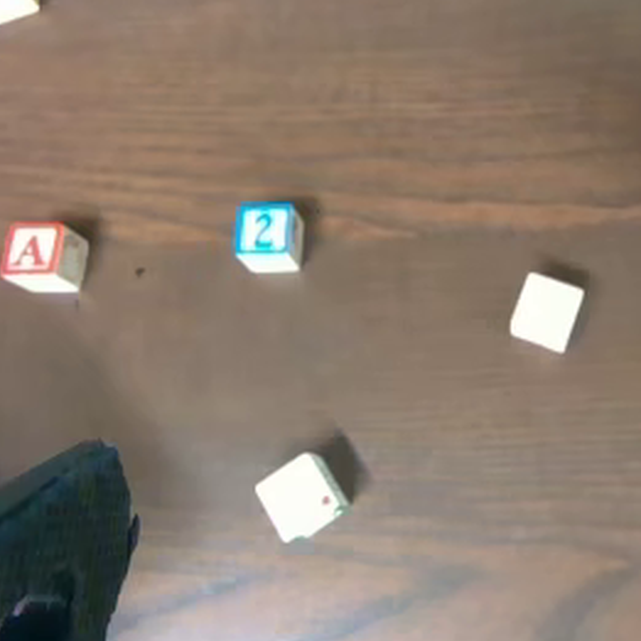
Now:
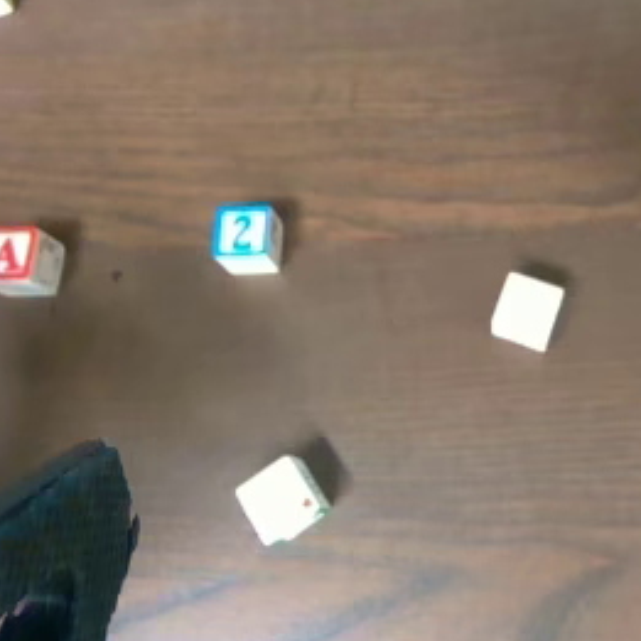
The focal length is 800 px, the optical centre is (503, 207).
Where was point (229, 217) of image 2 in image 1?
[251, 215]
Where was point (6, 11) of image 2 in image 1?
[32, 9]
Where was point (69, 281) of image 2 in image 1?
[93, 277]
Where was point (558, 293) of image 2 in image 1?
[578, 294]
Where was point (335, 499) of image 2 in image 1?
[354, 497]
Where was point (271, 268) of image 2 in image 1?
[292, 267]
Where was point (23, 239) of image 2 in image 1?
[48, 235]
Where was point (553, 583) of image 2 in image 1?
[570, 584]
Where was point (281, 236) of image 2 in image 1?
[301, 235]
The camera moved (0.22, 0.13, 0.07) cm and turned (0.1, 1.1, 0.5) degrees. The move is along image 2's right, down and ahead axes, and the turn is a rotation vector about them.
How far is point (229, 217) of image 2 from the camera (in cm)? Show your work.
Same point in image 1: (251, 215)
Lens distortion: small
Without the rotation = (251, 215) rotated by (-0.1, -1.1, -0.5) degrees = (234, 219)
Disparity in x = 234 - 229 = 5 px, too small to triangulate
Estimated depth ≈ 43.5 cm
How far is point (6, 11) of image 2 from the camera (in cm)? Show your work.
Same point in image 1: (32, 9)
Lens distortion: too large to triangulate
Estimated depth ≈ 52.0 cm
